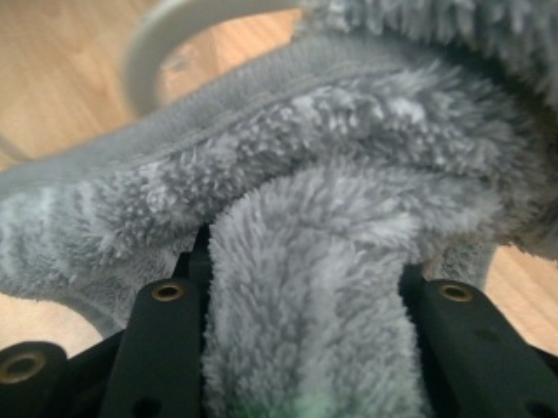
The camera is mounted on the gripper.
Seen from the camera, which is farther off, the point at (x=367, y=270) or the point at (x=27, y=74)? the point at (x=27, y=74)
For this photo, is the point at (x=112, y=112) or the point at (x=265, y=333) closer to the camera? the point at (x=265, y=333)
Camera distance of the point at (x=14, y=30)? 9.0 inches
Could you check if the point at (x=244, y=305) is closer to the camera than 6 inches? yes
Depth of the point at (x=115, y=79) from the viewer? 8.3 inches
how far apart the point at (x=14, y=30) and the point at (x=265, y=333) 10.6 inches
